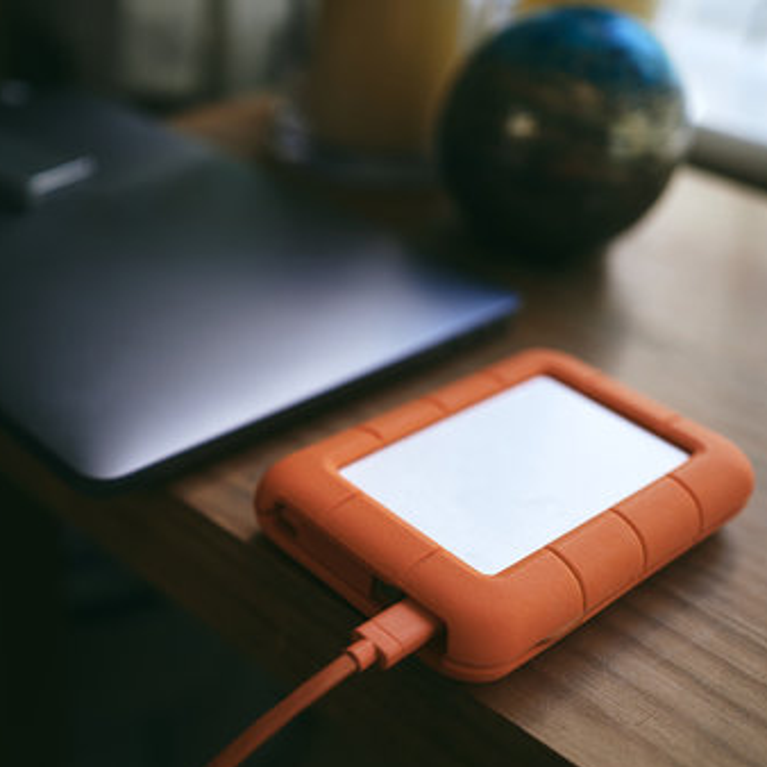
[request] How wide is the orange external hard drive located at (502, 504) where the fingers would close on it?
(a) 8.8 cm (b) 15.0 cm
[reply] (a) 8.8 cm
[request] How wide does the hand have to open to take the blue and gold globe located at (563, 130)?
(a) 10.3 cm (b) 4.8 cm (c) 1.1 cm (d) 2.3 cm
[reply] (a) 10.3 cm
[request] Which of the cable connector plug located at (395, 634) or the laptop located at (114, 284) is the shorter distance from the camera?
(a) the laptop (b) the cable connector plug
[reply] (b) the cable connector plug
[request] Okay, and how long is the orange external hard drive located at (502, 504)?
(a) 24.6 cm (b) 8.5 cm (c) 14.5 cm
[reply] (c) 14.5 cm
